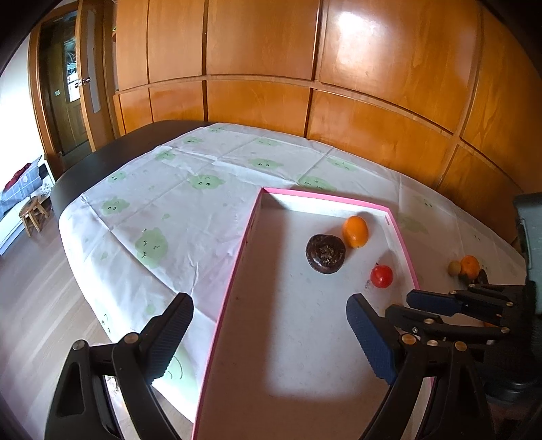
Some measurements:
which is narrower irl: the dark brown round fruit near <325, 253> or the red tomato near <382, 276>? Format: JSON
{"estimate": "red tomato"}
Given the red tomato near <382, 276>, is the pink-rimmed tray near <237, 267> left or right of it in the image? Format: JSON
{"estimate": "left"}
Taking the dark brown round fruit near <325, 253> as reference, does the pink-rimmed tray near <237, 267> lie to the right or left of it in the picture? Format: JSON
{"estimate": "left"}
